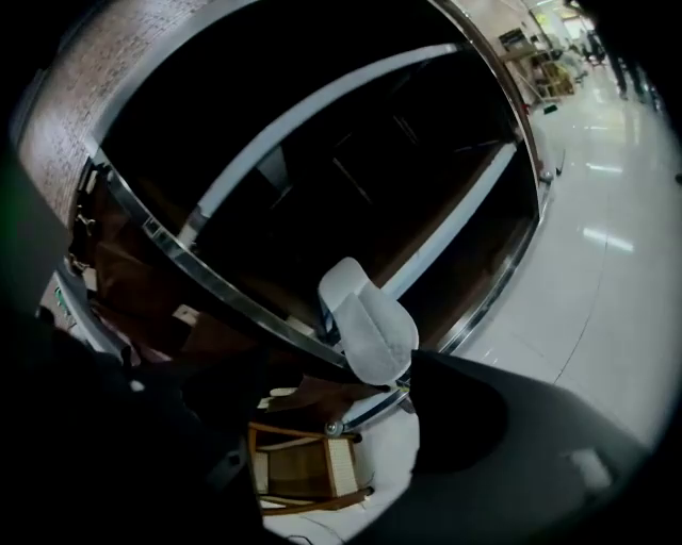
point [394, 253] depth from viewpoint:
33.5cm
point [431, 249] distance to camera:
28.1cm
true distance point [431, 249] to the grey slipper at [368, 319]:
17.8cm
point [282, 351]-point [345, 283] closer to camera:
Point [282, 351]
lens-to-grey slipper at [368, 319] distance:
24.8cm
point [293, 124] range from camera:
16.2cm
